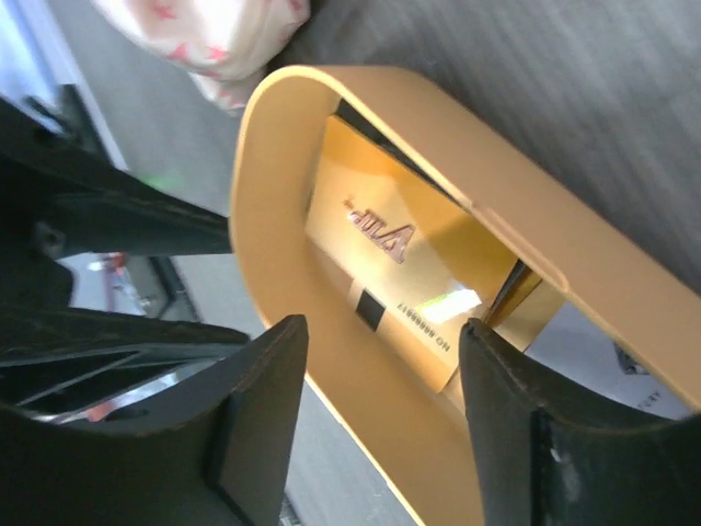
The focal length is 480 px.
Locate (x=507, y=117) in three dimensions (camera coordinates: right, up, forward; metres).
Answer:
(0.044, 0.041, 0.131)

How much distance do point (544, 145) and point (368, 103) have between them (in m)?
0.050

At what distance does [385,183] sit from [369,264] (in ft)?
0.107

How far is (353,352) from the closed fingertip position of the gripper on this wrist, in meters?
0.040

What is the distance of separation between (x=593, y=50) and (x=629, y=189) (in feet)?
0.113

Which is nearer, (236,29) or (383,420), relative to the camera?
(236,29)

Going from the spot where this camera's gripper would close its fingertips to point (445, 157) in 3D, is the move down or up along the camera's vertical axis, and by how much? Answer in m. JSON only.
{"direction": "up", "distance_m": 0.044}

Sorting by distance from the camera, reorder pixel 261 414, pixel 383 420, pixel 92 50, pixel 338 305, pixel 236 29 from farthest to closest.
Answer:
pixel 92 50, pixel 338 305, pixel 383 420, pixel 236 29, pixel 261 414

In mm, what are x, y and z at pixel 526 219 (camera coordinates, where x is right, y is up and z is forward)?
(38, 9, 98)

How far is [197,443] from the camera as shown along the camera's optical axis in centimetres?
6.8

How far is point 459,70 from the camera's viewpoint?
138mm

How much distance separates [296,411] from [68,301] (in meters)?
0.123

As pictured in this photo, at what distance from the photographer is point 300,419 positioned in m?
0.288

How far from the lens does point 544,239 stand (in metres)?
0.095

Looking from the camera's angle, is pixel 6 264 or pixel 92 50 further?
pixel 92 50

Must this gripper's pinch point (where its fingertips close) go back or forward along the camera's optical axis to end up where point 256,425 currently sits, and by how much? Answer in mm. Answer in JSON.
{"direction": "back", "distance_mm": 52}

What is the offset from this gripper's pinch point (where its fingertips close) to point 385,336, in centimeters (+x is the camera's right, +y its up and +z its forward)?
(0.4, -0.9, 3.4)

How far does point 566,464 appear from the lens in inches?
2.30

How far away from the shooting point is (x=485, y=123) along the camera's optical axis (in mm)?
136

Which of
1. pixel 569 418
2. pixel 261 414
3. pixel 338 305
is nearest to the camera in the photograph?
pixel 569 418

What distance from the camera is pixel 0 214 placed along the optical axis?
17.3 centimetres

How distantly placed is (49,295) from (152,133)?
6.33 inches

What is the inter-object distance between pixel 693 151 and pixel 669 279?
2.9cm

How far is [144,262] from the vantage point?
0.387 meters

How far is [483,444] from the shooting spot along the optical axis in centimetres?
11.1

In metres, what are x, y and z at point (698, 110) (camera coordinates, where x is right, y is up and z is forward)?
(0.075, 0.033, 0.096)
